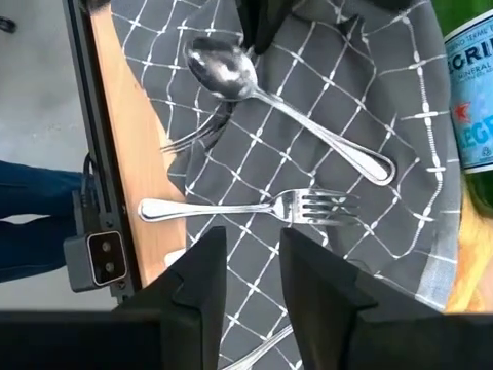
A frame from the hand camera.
Query: how far ahead along the gripper direction is the fork at (252, 209)
Tell me briefly.
Result: About 5.9 inches.
Query: Hey, is the hand aimed at the fork at (252, 209) to within about 1 inch?
Result: no
